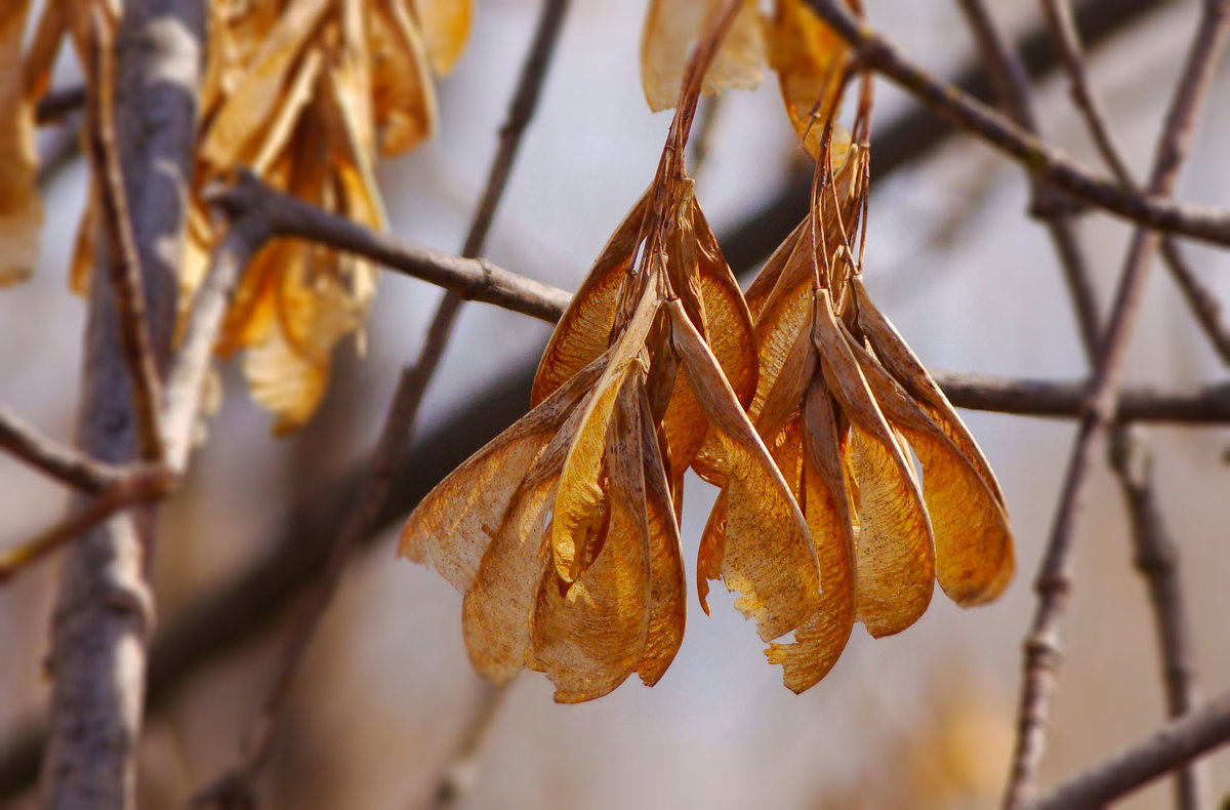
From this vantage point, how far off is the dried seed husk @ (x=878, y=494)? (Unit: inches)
About 7.8 inches from the camera.
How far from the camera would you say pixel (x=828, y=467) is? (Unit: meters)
Somewhere near 0.199 meters.
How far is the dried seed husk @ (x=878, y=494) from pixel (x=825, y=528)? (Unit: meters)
~0.007 meters
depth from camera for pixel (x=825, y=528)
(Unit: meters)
I'd estimate 0.199 meters.
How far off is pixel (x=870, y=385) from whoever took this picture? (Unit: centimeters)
About 20.5 centimeters.
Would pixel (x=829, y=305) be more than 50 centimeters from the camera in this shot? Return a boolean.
False
